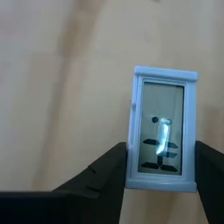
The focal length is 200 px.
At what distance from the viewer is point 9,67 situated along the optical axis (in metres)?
0.147

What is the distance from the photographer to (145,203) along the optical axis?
0.123 metres

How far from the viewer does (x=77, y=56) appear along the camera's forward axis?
14.8cm

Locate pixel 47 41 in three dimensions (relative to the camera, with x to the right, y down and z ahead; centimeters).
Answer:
(-4.5, -5.0, 15.1)

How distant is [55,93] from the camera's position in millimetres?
141

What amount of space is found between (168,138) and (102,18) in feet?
0.352

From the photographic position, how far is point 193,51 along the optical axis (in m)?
0.147

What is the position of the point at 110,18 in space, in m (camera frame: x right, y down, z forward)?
(-0.001, -0.071, 0.155)

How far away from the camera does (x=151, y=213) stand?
121 mm

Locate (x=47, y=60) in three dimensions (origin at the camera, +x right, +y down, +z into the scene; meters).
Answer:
(-0.044, -0.035, 0.147)

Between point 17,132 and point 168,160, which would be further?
point 17,132

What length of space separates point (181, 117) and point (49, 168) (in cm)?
8.5

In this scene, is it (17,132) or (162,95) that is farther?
(17,132)

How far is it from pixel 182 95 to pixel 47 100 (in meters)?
0.088

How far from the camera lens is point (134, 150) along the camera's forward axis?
0.318 feet

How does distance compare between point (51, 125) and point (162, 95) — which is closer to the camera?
point (162, 95)

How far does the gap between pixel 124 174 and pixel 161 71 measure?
5.3 cm

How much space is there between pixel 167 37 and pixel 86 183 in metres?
0.128

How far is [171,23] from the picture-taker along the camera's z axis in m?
0.154

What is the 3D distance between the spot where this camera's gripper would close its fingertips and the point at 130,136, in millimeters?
21

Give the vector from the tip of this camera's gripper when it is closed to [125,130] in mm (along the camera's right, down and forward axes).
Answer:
(-17, -7, 27)

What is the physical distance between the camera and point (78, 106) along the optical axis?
0.139 meters

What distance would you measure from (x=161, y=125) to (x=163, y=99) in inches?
0.54

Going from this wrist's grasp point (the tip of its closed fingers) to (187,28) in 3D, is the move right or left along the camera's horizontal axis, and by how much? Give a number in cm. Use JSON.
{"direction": "right", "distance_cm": 3.3}

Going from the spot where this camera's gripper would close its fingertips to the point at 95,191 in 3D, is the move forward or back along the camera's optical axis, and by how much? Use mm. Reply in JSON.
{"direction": "back", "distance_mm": 48}
